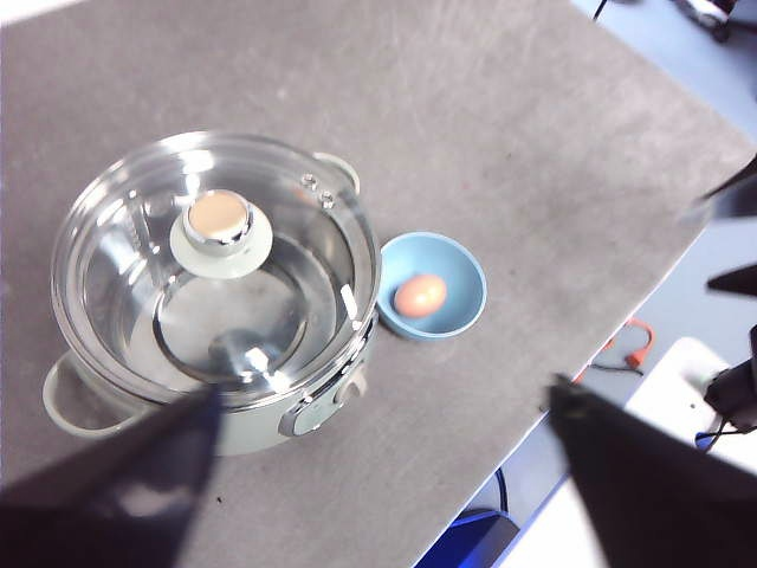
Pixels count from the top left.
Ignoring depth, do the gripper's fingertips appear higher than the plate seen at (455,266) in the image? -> no
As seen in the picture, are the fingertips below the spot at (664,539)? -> no
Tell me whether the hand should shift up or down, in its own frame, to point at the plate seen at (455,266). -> down
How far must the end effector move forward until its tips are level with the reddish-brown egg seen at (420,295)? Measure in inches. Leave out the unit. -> 15.2
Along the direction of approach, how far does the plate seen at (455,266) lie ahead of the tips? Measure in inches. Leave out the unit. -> 16.5
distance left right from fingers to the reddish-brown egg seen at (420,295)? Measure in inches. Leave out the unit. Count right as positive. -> 1.3
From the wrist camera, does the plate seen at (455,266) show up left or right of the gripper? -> right
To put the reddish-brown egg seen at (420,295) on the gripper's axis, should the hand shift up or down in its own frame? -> down
